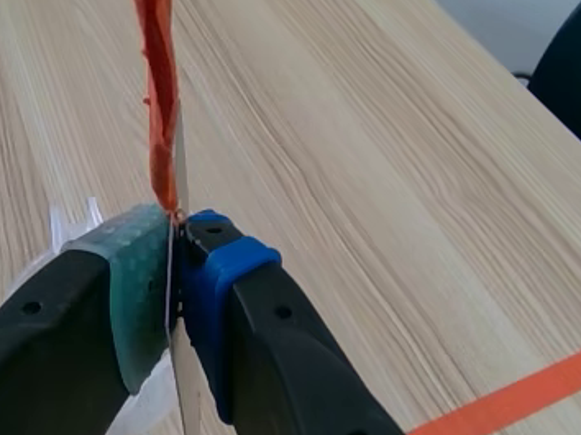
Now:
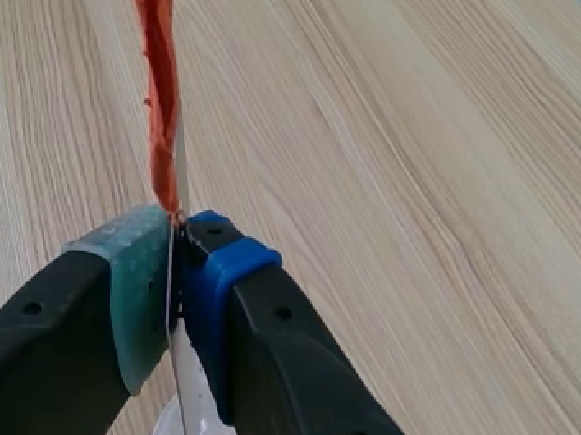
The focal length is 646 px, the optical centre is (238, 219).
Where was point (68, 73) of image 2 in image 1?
out of view
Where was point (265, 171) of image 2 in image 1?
[135, 126]
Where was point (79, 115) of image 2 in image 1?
out of view
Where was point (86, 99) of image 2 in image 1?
out of view
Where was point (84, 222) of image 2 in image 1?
out of view
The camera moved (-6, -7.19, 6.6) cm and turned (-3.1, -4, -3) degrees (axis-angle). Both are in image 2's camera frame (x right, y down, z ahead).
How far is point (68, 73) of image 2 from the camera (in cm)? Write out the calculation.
In image 1: out of view, so can't triangulate
Depth by eye: about 50.4 cm
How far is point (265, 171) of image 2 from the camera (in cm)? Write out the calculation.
In image 1: (135, 126)
Lens distortion: small
With the camera's turn undone = (135, 126) rotated by (3.1, 4, 3) degrees = (186, 87)
Disparity in y = 87 - 171 = -84 px
Pixels from centre = 87 - 219 = -132 px
Depth = (focal length * move down - pixels from centre * move ahead) / disparity = (646 * (-7.19) - (-132) * 6.6) / (-84) = (-4644.74 - (-871.2)) / (-84) = -3773.54 / (-84) = 44.9 cm
